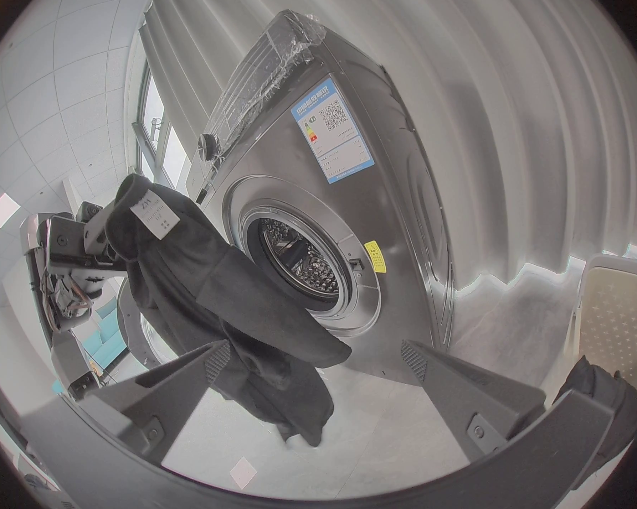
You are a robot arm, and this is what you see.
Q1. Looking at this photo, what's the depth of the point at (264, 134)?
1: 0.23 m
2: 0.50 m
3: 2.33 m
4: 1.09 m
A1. 1

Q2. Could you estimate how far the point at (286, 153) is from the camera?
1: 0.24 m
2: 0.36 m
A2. 1

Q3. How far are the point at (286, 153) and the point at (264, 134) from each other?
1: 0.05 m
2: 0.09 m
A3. 1

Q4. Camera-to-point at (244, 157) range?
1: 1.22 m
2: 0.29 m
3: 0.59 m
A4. 2

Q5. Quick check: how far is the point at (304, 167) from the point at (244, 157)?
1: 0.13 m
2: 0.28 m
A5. 1

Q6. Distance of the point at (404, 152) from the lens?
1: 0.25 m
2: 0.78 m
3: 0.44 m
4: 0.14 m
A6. 1

